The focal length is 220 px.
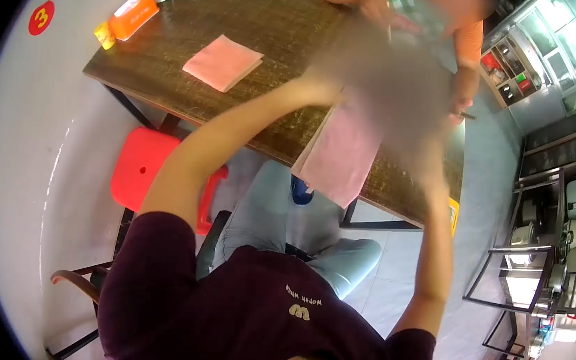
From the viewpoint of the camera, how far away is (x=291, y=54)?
1.462 ft

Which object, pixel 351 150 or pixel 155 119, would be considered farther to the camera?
pixel 155 119

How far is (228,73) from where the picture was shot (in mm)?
393

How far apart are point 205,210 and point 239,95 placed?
786 mm

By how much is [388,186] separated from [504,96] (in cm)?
312.3

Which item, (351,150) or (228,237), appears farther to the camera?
(228,237)

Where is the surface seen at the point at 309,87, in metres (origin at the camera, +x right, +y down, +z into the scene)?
(0.031, -0.140, 0.305)

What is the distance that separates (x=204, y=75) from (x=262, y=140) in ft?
0.64

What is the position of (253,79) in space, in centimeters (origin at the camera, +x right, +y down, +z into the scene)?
(-7.7, -21.4, 42.4)

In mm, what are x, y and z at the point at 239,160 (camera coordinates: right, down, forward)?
(-264, -107, 1146)

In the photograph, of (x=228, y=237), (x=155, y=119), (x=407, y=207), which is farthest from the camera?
(x=155, y=119)

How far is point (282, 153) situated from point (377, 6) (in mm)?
403

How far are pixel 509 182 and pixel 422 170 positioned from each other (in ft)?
9.82

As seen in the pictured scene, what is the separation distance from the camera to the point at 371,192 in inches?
16.07

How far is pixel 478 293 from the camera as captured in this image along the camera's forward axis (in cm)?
103.4

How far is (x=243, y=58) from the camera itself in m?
0.40

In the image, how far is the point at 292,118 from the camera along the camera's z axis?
1.355 feet

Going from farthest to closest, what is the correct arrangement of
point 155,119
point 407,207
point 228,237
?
point 155,119 → point 228,237 → point 407,207

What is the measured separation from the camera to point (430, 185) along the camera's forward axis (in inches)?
10.67

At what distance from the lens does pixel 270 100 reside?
0.29 metres

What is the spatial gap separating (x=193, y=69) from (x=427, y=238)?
1.844 ft

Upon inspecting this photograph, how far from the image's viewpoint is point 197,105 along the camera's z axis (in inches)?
15.46
